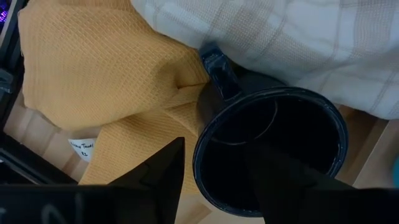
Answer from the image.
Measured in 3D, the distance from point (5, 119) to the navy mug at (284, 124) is 36 centimetres.
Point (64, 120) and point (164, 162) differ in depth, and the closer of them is point (164, 162).
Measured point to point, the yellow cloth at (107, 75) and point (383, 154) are 25 centimetres apart.
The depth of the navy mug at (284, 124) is 18 centimetres.
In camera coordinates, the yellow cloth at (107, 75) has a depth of 17 centimetres.
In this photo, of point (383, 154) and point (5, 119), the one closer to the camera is point (383, 154).
